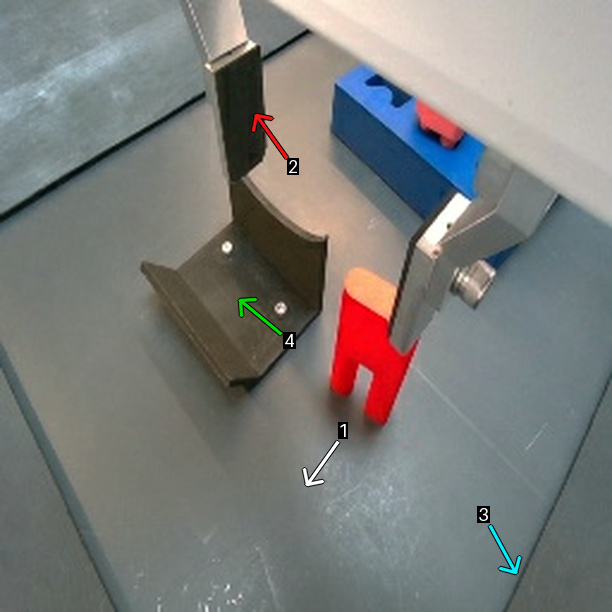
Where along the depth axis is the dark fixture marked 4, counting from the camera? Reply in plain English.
Close to 33.9 centimetres.
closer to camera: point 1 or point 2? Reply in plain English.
Point 2, it seems.
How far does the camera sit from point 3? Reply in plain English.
25.2 centimetres from the camera.
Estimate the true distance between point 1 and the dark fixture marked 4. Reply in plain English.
13.5 centimetres
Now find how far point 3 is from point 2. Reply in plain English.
Estimated: 27.4 centimetres.
